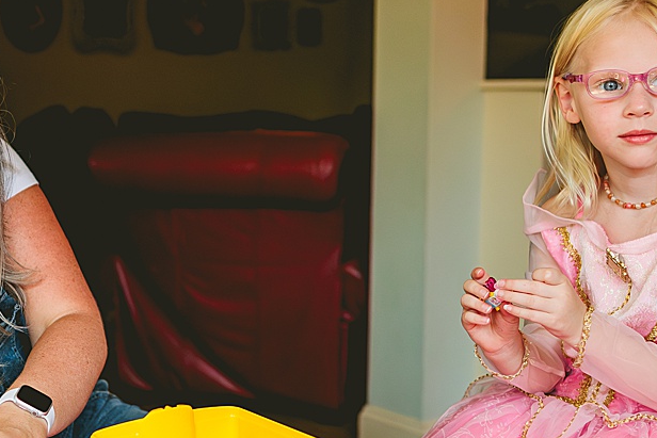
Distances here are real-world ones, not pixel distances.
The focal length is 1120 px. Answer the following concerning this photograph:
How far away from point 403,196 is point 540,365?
1.90 m

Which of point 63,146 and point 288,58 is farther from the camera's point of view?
point 288,58

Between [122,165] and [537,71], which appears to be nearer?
[122,165]

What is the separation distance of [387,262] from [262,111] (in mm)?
4054

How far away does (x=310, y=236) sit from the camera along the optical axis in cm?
350

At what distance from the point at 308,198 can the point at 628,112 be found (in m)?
1.93

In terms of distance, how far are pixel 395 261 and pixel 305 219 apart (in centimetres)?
30

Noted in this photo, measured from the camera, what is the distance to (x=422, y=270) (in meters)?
3.38

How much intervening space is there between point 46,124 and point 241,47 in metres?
2.58

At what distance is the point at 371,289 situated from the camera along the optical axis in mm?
3569

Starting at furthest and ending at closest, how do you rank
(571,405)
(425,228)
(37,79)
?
(37,79) > (425,228) > (571,405)

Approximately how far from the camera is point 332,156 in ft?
10.9

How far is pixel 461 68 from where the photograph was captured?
3423mm

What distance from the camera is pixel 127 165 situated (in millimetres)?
3536

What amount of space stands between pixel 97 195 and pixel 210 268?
44 cm

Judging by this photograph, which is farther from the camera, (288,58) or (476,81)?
(288,58)

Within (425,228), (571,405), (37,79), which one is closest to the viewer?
(571,405)

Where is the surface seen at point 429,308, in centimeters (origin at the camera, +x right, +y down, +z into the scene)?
(30, 27, 339)

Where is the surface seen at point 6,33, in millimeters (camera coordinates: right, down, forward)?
(-2047, -1188, 7015)

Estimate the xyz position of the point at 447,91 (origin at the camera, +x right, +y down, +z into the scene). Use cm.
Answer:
(34, -37, 338)

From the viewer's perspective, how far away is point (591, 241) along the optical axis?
157cm

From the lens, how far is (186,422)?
1.19 m

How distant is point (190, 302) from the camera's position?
3.66 meters
